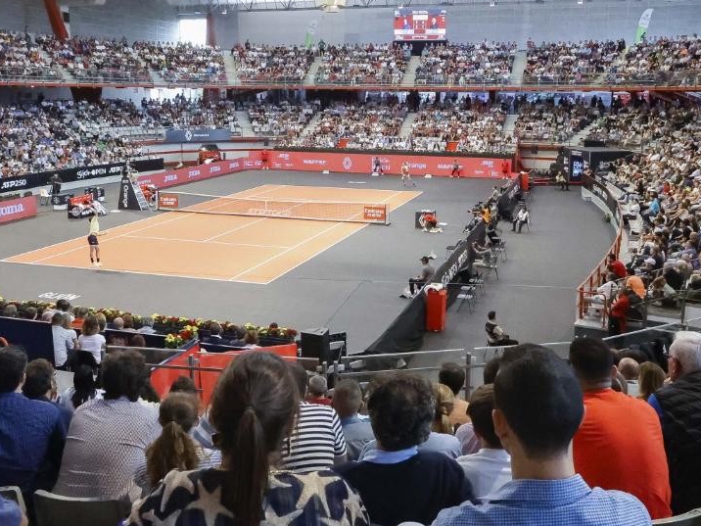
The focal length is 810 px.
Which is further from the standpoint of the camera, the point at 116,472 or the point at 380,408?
the point at 116,472

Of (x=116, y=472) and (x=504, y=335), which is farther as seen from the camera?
(x=504, y=335)

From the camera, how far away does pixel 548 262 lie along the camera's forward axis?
2642cm

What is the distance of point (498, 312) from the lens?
20.3 meters

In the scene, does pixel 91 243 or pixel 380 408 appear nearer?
pixel 380 408

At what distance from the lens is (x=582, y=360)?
468 cm

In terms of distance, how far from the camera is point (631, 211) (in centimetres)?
3071

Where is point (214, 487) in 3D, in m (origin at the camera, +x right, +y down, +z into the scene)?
(-0.42, 0.70, 2.49)

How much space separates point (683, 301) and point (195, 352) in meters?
7.88

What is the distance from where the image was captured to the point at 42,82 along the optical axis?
48.4 meters

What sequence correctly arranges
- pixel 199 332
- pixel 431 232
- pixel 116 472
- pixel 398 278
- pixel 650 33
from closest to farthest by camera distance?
pixel 116 472 → pixel 199 332 → pixel 398 278 → pixel 431 232 → pixel 650 33

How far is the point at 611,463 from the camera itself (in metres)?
4.21

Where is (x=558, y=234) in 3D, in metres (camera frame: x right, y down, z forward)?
(8.00, -1.06, 31.66)

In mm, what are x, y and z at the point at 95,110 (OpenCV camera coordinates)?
(-17243, -10271, 55169)

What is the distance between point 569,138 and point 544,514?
53834 mm

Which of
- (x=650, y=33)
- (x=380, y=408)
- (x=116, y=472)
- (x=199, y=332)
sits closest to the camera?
(x=380, y=408)

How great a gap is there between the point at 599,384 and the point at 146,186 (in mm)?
35550

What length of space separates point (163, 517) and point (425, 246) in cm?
2674

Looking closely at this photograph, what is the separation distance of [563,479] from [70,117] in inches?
2123

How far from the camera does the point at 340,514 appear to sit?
2587mm

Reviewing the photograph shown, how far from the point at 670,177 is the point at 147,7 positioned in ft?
160

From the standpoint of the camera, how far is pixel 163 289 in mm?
22609

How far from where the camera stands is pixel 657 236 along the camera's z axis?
69.4ft
